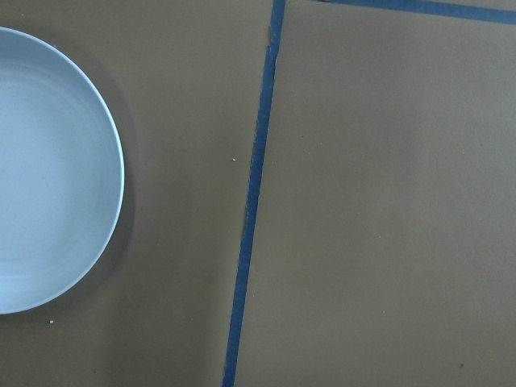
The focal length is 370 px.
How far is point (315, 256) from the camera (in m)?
0.315
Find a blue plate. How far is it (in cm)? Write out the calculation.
Position in the image: (49, 170)
Endpoints: (62, 54), (62, 293)
Apparent span = 293 − 54 = 239 px
True span ≈ 18.8 cm
Distance from the camera = focal length × true span / apparent span = 370 × 18.8 / 239 = 29.1 cm
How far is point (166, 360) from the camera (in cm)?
32.3
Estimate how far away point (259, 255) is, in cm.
31.6
